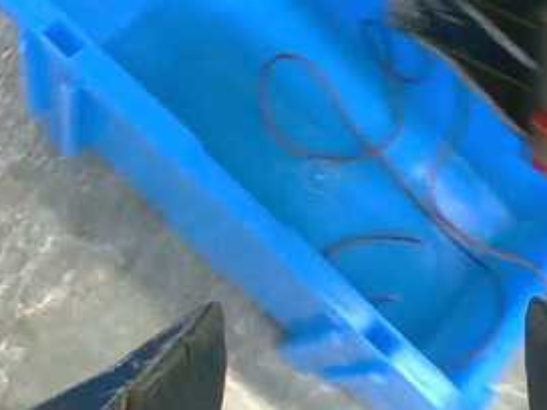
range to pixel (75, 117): 29.6 cm
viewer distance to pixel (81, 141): 33.7 cm
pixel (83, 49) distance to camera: 25.1 cm
